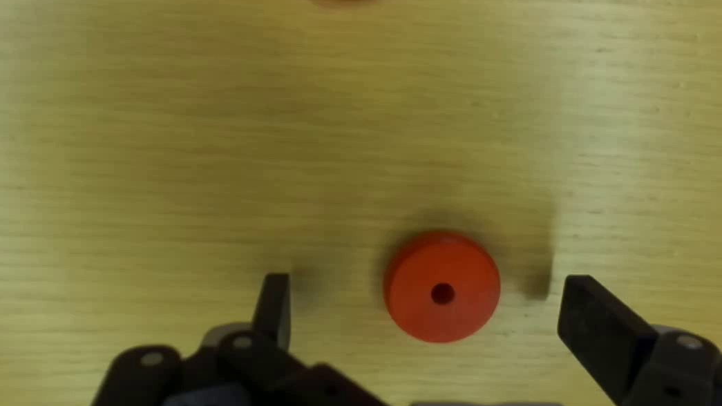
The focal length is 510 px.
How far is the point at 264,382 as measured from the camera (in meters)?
0.10

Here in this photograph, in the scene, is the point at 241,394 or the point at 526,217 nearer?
the point at 241,394

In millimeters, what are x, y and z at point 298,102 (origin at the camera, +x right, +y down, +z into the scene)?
(-18, -30, 150)

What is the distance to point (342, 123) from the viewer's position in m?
0.15

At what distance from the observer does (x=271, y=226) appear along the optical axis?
16.0 centimetres

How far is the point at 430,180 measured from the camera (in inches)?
6.30

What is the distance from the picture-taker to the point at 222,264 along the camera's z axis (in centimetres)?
16.2

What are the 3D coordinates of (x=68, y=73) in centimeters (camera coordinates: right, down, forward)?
(-8.4, -3.7, 14.2)

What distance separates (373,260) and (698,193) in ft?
0.34

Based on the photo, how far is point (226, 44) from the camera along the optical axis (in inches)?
5.66

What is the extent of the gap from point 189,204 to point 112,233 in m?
0.03

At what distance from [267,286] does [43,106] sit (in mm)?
84

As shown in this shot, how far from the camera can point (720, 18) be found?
0.502 ft

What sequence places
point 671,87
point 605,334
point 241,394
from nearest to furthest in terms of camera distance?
1. point 241,394
2. point 605,334
3. point 671,87

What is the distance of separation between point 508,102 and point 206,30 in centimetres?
9.0

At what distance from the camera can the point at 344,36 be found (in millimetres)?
146

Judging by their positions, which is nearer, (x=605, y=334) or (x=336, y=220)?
(x=605, y=334)
